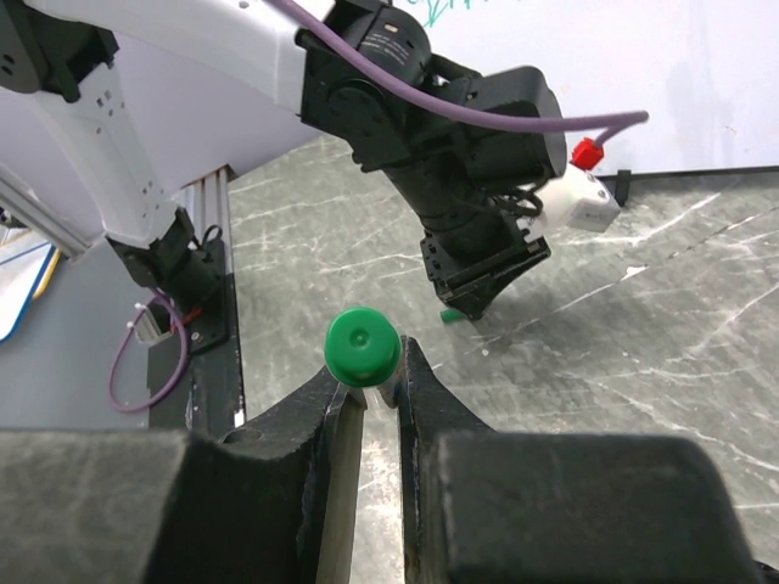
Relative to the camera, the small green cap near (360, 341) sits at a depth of 10.0cm.
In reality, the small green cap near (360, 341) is 1.6cm wide.
